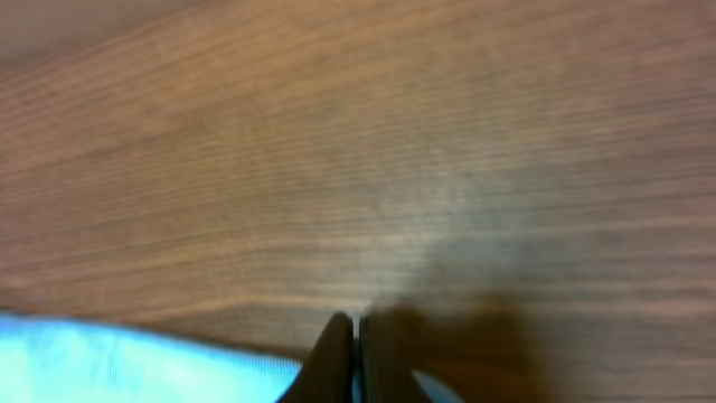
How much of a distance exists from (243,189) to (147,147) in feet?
0.192

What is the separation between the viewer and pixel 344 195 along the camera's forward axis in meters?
0.132

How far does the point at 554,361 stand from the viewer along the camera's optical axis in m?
0.100

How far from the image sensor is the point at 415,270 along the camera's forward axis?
0.386 feet

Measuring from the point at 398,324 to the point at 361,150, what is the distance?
0.062 m

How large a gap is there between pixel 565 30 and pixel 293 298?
13.5 cm

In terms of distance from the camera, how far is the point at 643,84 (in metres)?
0.116

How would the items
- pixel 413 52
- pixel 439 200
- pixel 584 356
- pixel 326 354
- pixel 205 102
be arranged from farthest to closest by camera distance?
pixel 205 102 → pixel 413 52 → pixel 439 200 → pixel 584 356 → pixel 326 354

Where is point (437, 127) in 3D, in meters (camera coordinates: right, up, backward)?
(0.030, 0.026, -0.130)

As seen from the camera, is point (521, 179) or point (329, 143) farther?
point (329, 143)

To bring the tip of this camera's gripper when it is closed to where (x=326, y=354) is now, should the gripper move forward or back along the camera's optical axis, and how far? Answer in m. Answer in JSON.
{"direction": "back", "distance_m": 0.026}

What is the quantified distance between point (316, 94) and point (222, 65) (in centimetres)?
5.3

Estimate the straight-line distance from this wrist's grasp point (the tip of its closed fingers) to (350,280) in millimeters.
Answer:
29

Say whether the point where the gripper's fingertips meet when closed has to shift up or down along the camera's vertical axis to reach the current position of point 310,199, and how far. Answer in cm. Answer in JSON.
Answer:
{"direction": "up", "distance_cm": 3.5}

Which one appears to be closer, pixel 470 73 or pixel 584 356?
pixel 584 356

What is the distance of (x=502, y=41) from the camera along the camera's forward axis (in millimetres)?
134

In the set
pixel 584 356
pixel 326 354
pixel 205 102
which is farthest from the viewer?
pixel 205 102

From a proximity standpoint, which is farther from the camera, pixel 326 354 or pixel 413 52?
pixel 413 52

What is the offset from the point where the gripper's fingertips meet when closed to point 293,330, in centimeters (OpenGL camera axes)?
(-2.0, -0.9, -2.8)

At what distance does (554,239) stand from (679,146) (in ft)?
0.153

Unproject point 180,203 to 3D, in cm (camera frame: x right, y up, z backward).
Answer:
(-7.3, -0.1, -15.1)

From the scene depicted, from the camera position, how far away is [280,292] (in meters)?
0.128

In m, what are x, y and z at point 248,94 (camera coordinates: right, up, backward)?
(-0.046, 0.046, -0.158)

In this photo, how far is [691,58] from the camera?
0.115m

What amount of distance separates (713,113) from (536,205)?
0.058m

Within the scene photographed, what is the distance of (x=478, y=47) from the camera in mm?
136

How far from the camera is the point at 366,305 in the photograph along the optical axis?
119 millimetres
